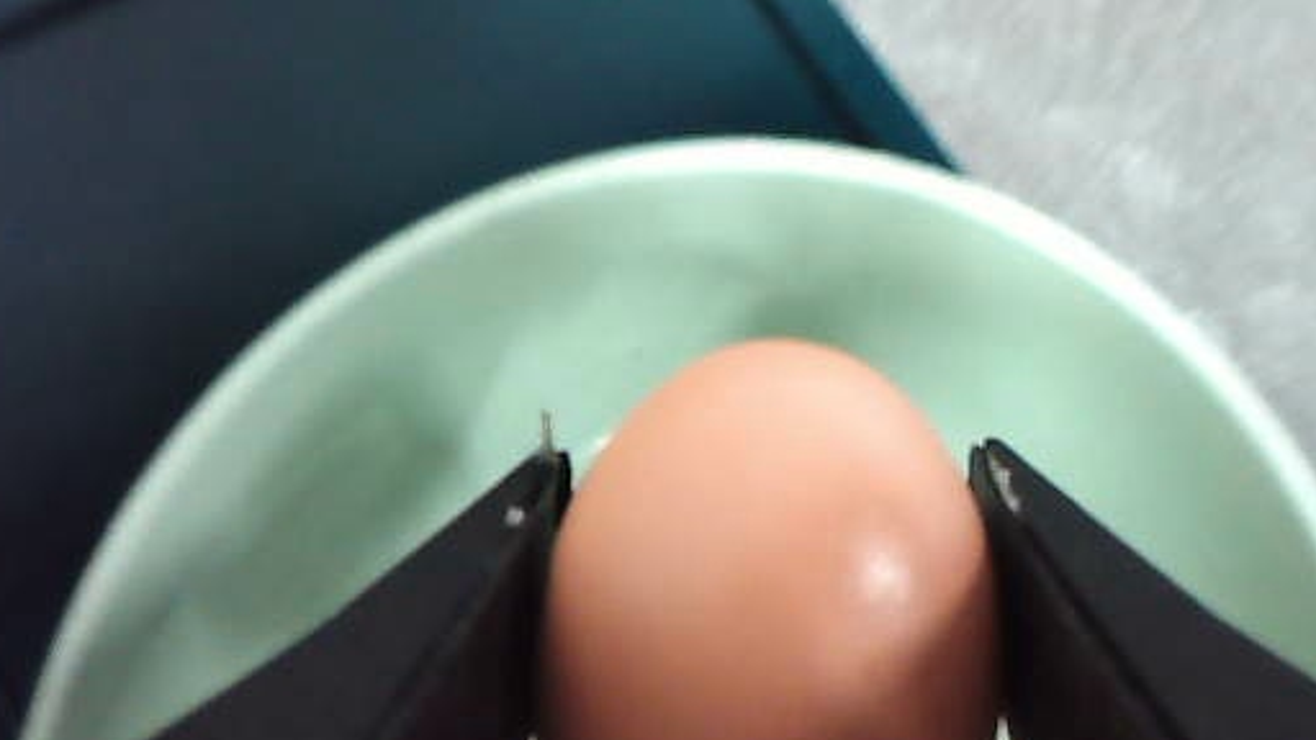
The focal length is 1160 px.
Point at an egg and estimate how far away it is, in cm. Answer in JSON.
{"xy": [772, 633], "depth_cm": 9.3}
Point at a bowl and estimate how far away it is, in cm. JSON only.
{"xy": [566, 286], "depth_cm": 13.9}
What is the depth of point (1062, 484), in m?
0.15
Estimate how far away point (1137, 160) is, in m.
0.21
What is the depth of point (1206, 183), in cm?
21.5
